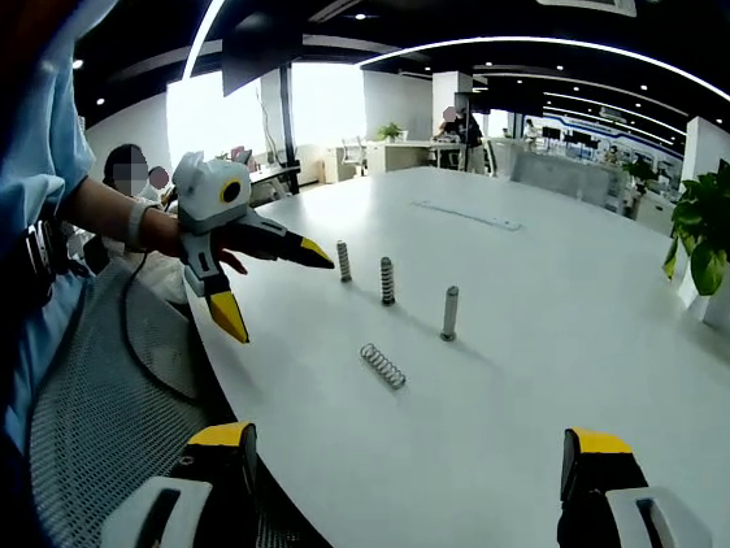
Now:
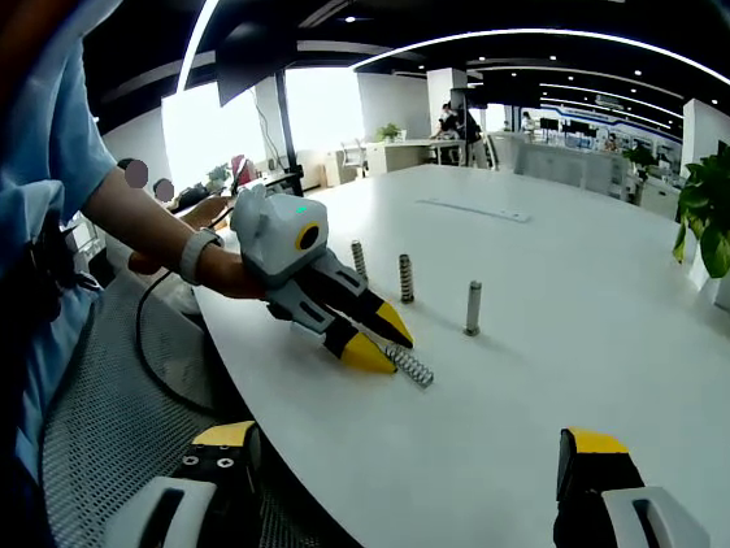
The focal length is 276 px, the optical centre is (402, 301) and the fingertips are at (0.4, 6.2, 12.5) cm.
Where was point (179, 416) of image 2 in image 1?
[163, 403]
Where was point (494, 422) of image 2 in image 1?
[465, 428]
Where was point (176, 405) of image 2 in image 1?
[159, 392]
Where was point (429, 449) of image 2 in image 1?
[399, 452]
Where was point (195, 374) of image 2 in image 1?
[180, 364]
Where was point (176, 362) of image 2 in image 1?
[162, 351]
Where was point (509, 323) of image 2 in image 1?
[490, 330]
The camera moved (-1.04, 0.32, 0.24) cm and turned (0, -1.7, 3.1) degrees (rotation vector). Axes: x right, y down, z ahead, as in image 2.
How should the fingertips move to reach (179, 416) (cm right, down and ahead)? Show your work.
Same point in image 1: (163, 403)
Lens distortion: too large to triangulate
Depth: about 16.1 cm
Right of the camera: about -18.8 cm
Down from the camera: about 9.7 cm
From the fingertips = (right, down, depth) - fingertips = (-18.8, 9.7, 16.1) - (0.4, 6.2, 12.5) = (-19.2, 3.5, 3.6) cm
If I closed now, would that point be between the fingertips? no
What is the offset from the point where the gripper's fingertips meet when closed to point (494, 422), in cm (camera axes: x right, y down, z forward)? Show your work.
Same point in image 1: (465, 428)
Lens distortion: too large to triangulate
Depth: about 19.0 cm
Right of the camera: about 7.0 cm
Down from the camera: about 9.4 cm
From the fingertips = (right, down, depth) - fingertips = (7.0, 9.4, 19.0) - (0.4, 6.2, 12.5) = (6.6, 3.2, 6.5) cm
If I closed now, would that point be between the fingertips? no
